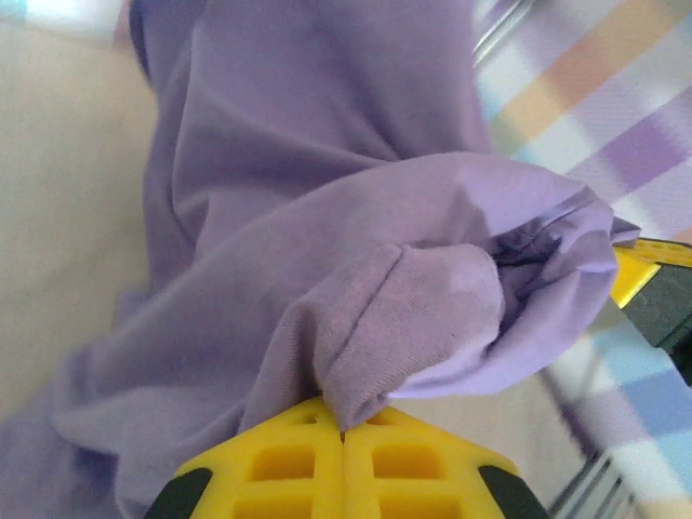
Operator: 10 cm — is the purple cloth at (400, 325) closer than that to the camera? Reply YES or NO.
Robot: YES
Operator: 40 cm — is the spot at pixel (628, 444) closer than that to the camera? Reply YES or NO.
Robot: NO
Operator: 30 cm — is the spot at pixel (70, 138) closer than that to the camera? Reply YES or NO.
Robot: NO
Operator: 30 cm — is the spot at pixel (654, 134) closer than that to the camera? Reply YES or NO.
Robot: NO
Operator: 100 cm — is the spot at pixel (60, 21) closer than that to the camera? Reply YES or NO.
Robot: YES
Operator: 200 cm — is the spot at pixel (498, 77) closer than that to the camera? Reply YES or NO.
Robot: YES
